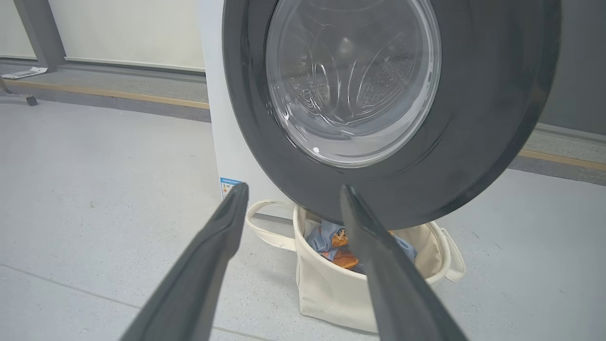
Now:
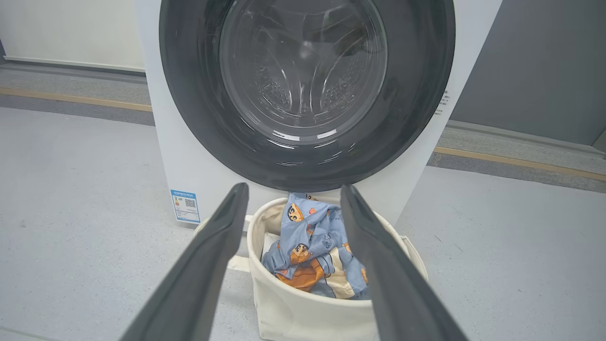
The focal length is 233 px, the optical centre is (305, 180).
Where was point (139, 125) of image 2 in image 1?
[186, 120]
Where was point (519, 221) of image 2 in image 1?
[564, 222]
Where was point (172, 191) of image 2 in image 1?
[221, 179]
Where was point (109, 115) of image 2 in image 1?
[158, 111]
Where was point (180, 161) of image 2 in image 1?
[230, 151]
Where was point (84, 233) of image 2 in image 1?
[144, 214]
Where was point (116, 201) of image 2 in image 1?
[169, 188]
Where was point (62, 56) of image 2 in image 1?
[116, 56]
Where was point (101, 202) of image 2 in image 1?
[156, 188]
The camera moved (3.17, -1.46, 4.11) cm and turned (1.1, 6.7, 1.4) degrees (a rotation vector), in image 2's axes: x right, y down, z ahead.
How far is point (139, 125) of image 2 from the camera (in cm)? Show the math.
Match in image 1: (186, 120)
Lens distortion: too large to triangulate
Depth by eye ~ 131.0 cm
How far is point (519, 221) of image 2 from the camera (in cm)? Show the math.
Match in image 1: (564, 222)
Lens distortion: too large to triangulate
Depth by eye ~ 103.4 cm
